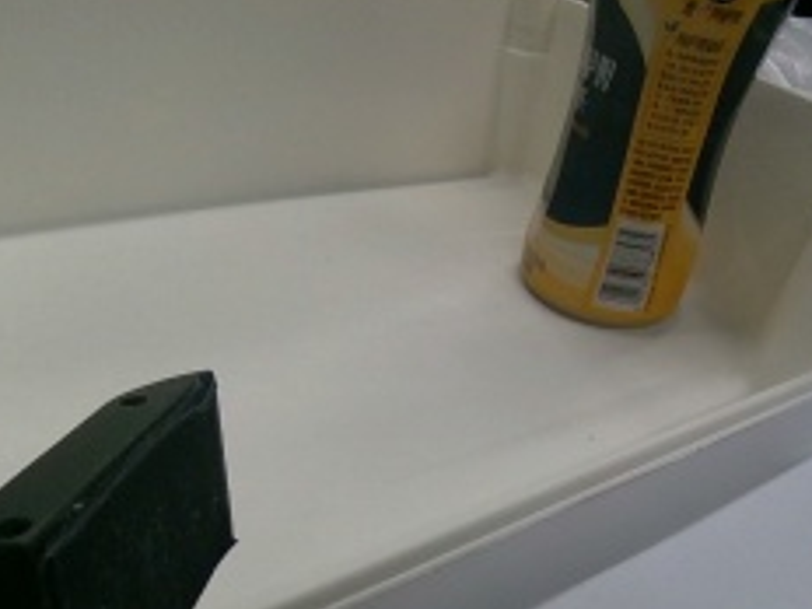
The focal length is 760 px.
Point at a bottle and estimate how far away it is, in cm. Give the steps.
Position in the image: (649, 134)
Opposite edges: (571, 101), (718, 158)
Apparent size = sqrt((718 - 571)**2 + (158 - 101)**2) = 158 px
Real size ~ 5.0 cm
Depth = focal length * real size / apparent size = 760 * 5.0 / 158 = 24.1 cm
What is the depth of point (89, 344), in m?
0.221
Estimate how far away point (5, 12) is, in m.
0.227
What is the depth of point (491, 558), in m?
0.184
